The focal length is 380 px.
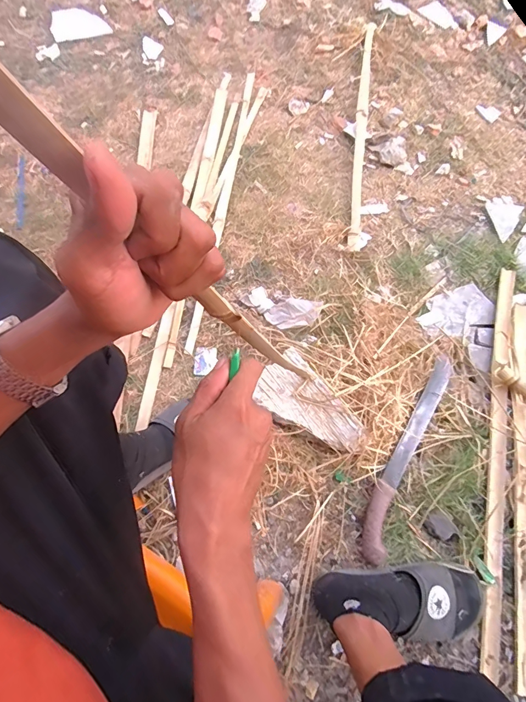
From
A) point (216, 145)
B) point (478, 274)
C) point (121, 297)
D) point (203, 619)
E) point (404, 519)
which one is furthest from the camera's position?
point (216, 145)

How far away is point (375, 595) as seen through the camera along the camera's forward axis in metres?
0.535

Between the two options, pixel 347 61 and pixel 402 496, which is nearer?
pixel 402 496

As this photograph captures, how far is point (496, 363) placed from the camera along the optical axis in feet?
2.482

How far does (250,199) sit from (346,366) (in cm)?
48.1

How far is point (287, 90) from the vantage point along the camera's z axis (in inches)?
41.04

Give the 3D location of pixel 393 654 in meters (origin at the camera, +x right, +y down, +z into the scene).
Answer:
(0.161, 0.374, 0.464)

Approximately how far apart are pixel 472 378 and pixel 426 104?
0.795 m

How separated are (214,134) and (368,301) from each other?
592 mm

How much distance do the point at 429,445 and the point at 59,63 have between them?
140.6 cm

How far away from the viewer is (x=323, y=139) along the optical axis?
1.001 meters

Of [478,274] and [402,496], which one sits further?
[478,274]

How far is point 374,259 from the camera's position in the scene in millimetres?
854

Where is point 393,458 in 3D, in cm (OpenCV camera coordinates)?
(23.8, 19.6, 68.9)

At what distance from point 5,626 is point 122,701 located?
0.108 meters

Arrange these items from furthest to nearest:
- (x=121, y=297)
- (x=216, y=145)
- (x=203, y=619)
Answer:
(x=216, y=145), (x=203, y=619), (x=121, y=297)

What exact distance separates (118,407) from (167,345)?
154 mm

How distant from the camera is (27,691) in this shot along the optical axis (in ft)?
0.790

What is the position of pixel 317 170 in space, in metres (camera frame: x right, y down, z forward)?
(0.139, -0.461, 0.960)

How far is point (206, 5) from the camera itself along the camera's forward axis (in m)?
1.146

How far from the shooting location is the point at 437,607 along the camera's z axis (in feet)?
1.848

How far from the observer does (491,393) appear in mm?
742

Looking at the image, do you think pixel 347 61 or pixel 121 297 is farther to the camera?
pixel 347 61
